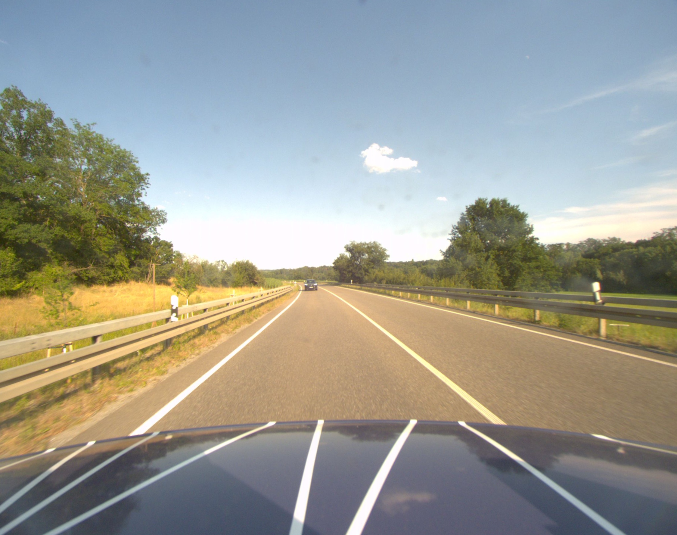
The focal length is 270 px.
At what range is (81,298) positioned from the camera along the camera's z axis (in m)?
26.6

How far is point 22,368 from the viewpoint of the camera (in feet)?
9.17

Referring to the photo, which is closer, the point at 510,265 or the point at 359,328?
the point at 359,328

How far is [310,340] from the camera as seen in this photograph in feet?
24.4

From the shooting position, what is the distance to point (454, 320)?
10.3 m

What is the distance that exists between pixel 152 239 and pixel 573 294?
184 ft

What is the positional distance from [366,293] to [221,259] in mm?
50324

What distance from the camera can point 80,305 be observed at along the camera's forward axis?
80.8 ft

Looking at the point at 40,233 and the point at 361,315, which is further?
the point at 40,233

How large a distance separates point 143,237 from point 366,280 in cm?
4082

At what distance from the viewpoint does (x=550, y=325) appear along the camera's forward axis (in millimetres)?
10046

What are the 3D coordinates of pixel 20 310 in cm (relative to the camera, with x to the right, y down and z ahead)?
(-2600, 347, 2043)

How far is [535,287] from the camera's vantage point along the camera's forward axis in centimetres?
5189

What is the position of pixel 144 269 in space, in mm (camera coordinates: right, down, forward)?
(-34890, 281, 46811)

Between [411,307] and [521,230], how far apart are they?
44.5m

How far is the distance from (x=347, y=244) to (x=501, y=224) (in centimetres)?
2700

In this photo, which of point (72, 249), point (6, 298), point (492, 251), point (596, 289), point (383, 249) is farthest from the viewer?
point (383, 249)

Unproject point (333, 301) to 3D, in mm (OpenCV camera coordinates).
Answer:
(-427, 2540, 20260)

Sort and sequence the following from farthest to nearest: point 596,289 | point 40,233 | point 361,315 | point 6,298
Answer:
point 40,233 > point 6,298 > point 361,315 > point 596,289

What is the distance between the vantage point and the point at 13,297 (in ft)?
76.6

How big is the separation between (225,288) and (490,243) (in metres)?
50.5

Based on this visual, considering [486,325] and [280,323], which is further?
[280,323]

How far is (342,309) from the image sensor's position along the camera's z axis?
1497 centimetres
